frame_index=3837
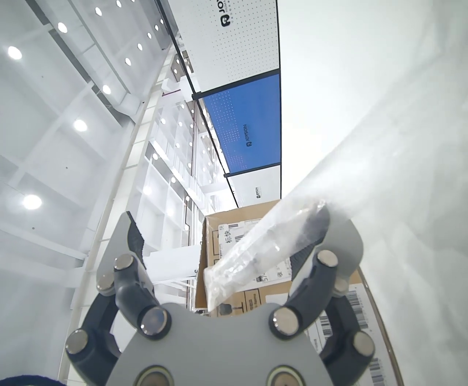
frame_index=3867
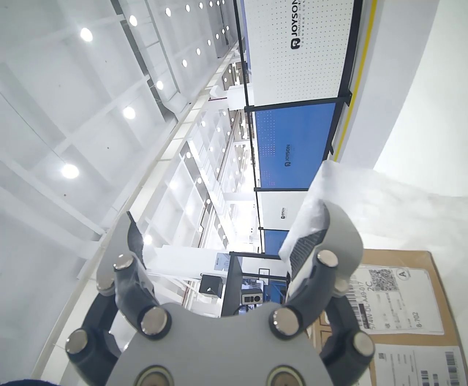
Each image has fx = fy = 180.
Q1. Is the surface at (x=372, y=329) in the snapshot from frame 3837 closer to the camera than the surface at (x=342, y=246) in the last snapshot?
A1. no

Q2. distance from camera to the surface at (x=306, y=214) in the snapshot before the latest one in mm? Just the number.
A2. 93

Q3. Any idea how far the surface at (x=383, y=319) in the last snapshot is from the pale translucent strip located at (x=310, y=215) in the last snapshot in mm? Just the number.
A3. 196

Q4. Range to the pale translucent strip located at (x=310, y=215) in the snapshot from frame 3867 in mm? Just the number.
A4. 94

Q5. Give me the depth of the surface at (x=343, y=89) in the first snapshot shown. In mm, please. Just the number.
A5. 129

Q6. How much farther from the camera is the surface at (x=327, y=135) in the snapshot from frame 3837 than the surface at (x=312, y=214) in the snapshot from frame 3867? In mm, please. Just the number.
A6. 84

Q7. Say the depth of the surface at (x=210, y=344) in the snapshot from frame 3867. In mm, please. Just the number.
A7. 54

